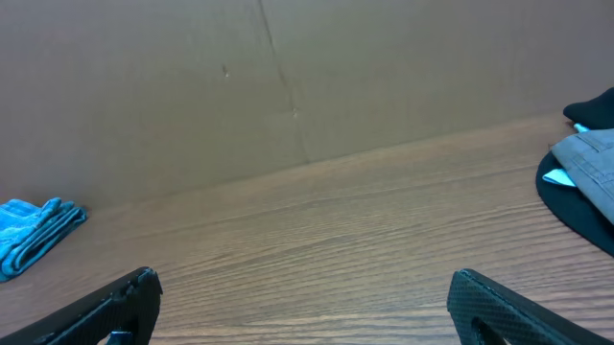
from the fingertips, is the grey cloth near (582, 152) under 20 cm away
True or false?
False
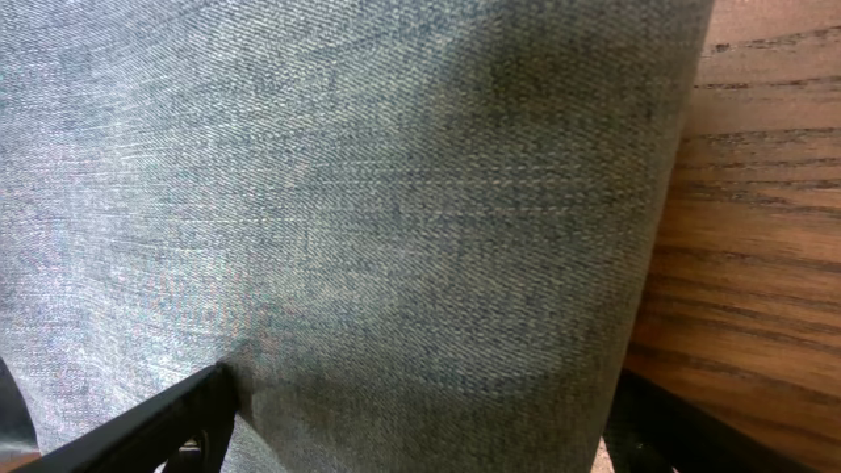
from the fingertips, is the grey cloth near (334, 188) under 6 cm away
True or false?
True
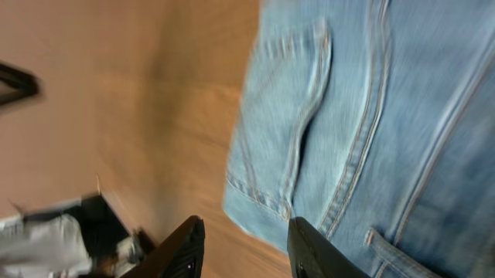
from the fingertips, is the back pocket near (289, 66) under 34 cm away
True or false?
True
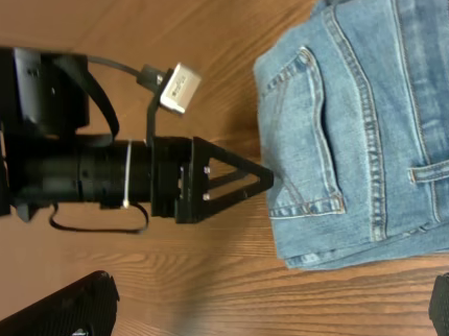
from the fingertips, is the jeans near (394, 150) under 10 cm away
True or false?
False
